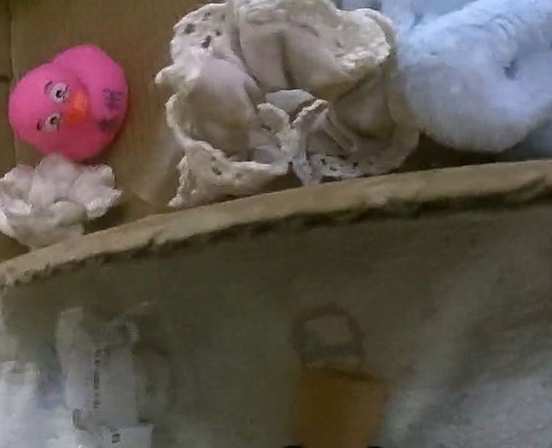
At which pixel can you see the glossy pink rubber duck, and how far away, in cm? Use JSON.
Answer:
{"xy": [70, 100], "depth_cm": 13.5}

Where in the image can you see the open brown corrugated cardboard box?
[300, 204]

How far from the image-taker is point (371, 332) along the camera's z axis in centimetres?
10.6

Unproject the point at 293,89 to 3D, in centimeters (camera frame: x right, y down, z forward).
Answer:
(0.2, -2.2, 7.1)

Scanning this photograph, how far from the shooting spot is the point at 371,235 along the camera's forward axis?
114 millimetres

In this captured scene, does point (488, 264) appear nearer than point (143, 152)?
Yes

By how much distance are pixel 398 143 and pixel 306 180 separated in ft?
0.056

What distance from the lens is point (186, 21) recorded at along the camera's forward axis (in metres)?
0.073

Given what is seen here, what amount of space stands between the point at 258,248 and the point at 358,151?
0.055 m

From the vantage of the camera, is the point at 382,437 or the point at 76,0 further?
the point at 76,0

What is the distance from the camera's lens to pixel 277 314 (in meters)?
0.119

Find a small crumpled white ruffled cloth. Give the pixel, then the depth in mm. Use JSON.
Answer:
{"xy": [47, 197], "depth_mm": 145}

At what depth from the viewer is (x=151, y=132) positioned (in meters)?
0.151

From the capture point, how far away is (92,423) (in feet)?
0.423

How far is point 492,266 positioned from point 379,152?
44 mm

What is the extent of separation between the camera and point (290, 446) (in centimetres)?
10.3

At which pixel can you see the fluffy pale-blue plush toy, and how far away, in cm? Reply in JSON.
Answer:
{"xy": [485, 20], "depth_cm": 5.9}

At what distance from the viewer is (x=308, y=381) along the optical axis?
108 millimetres

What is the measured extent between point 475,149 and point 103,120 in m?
0.123

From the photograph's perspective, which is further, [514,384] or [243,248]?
[243,248]

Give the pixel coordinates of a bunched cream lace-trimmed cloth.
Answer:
(278, 84)

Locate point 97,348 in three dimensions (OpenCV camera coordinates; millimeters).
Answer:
(-58, 36, 134)
